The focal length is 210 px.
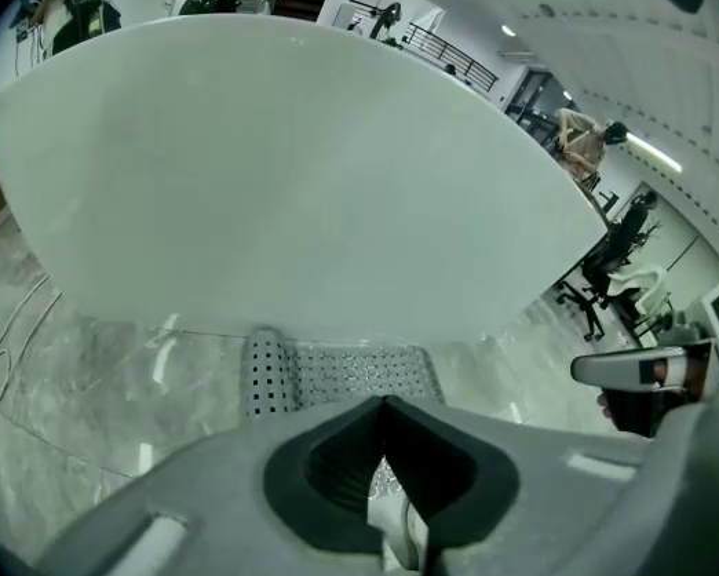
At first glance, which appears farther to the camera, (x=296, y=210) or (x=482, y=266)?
(x=482, y=266)

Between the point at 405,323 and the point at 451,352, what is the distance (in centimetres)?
24.9

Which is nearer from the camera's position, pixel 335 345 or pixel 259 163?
pixel 259 163

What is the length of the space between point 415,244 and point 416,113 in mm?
193

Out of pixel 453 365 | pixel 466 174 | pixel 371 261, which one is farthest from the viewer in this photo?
pixel 453 365

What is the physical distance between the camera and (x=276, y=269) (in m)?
0.342

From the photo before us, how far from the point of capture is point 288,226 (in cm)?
28.6

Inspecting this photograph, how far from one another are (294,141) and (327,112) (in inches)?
1.87

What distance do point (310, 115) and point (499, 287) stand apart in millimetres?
519

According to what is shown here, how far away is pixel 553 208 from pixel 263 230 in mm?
502

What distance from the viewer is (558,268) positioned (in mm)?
428

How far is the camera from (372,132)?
204mm

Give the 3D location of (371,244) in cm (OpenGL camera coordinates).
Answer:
(1.8, 6.9, -32.6)

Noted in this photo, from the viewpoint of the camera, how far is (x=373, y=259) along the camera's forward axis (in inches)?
13.84

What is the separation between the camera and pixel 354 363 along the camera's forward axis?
1.685ft

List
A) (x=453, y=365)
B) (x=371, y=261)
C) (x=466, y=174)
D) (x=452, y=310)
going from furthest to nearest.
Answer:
(x=453, y=365) → (x=452, y=310) → (x=371, y=261) → (x=466, y=174)

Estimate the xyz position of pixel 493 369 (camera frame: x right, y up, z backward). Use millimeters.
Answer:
(483, -299, -630)

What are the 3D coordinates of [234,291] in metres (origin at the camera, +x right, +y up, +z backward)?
(-0.233, -0.005, -0.366)

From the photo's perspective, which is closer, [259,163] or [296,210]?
[259,163]

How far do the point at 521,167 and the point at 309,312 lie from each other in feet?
1.513

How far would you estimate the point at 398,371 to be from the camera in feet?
1.743

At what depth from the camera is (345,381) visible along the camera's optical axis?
47.6 cm

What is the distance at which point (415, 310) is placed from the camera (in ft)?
1.583
